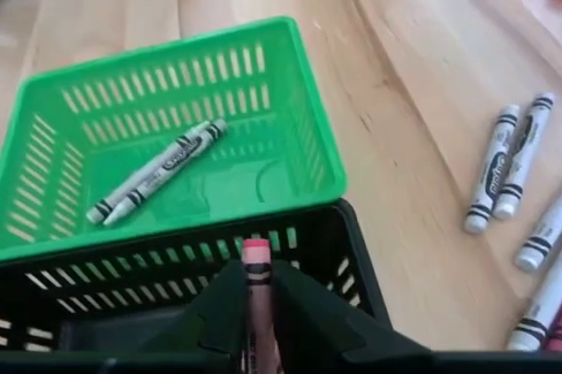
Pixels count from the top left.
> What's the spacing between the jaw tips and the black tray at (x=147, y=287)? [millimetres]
76 millimetres
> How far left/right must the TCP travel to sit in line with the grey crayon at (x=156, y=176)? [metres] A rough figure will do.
left 0.05 metres
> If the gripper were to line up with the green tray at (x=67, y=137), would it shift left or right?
left
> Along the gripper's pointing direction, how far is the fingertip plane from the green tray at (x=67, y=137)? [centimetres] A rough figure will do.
13 centimetres
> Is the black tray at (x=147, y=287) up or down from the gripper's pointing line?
down
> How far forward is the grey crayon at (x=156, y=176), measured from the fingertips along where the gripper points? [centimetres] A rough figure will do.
11 centimetres
